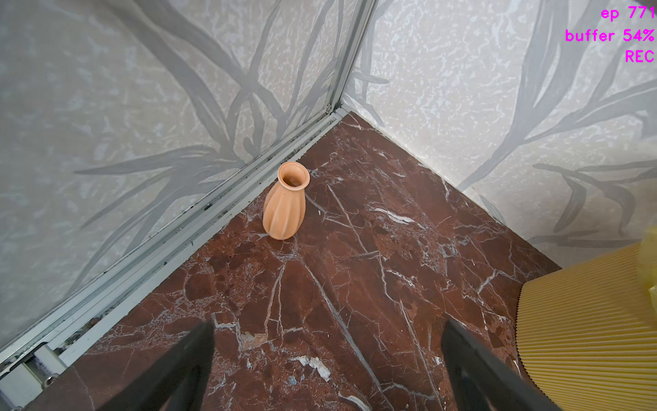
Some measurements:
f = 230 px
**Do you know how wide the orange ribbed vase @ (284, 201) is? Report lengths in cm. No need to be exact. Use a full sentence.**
The real width of the orange ribbed vase @ (284, 201) is roughly 5 centimeters.

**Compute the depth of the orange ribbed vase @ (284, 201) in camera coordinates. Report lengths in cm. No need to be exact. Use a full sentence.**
The orange ribbed vase @ (284, 201) has a depth from the camera of 28 centimeters.

